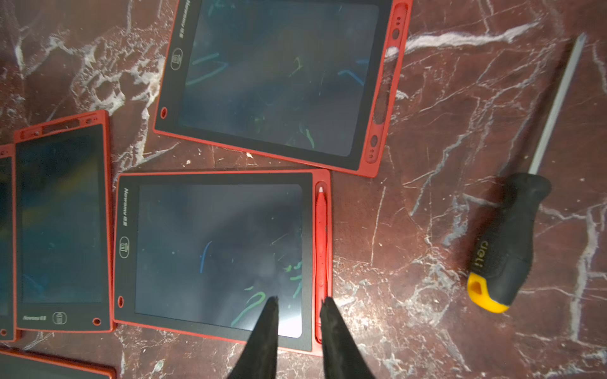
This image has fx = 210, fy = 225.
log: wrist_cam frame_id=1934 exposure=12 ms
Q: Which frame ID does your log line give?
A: Frame ID 1934.
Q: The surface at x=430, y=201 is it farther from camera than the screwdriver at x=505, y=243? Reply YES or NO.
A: YES
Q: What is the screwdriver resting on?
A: The screwdriver is on the reddish-brown marbled surface.
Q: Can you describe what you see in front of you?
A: Several red-framed writing tablets with dark screens lie on a reddish-brown marbled surface, with a black and yellow screwdriver off to the right and my dark gripper tips at the bottom edge.
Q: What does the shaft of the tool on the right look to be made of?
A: Metal, by the look of it.
